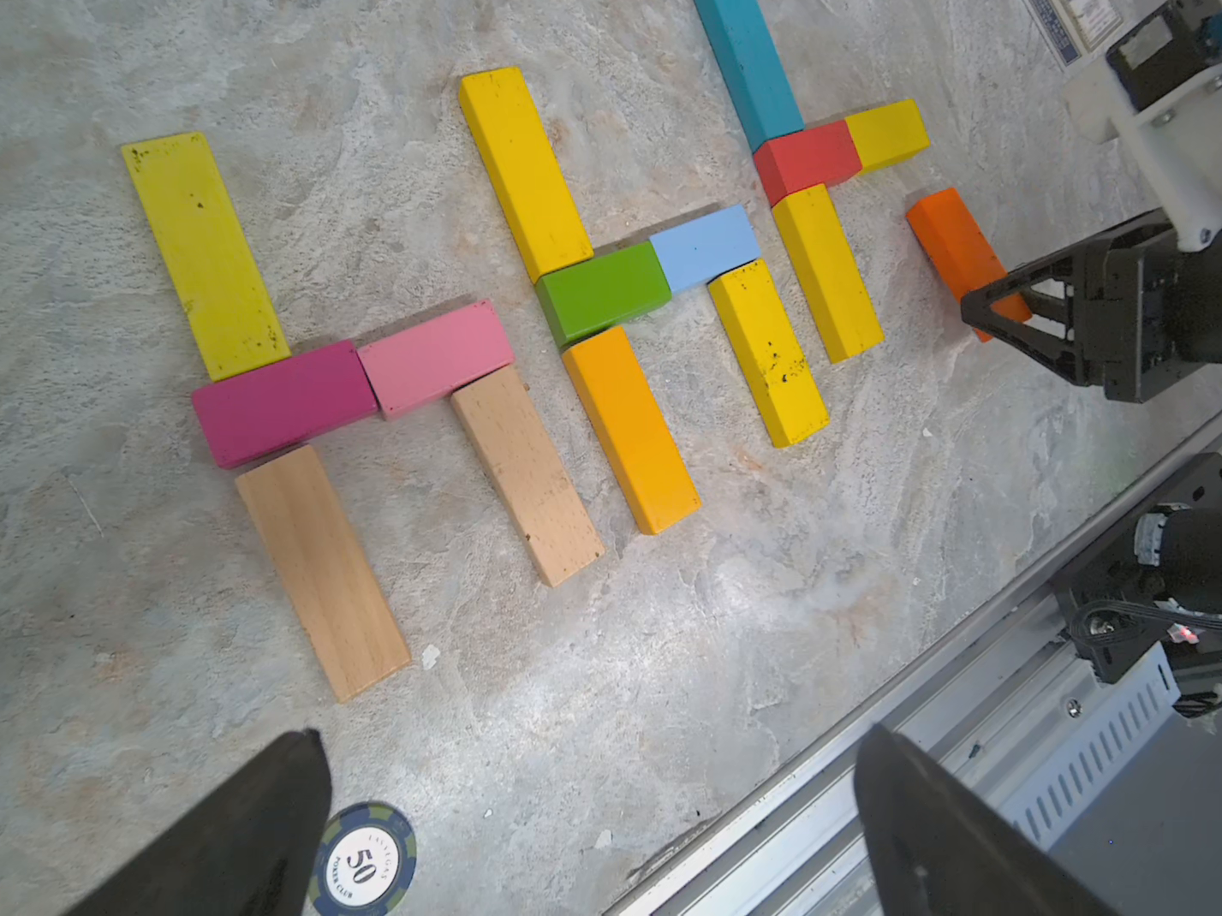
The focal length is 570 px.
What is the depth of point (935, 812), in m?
0.075
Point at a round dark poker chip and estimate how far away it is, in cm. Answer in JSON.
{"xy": [362, 859], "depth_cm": 21.9}
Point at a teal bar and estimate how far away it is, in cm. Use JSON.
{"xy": [747, 56], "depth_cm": 31.9}
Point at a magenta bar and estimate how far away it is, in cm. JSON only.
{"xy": [283, 404], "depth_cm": 22.2}
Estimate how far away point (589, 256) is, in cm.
27.8
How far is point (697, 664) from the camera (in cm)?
27.7
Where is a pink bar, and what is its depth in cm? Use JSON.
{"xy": [435, 355], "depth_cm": 24.6}
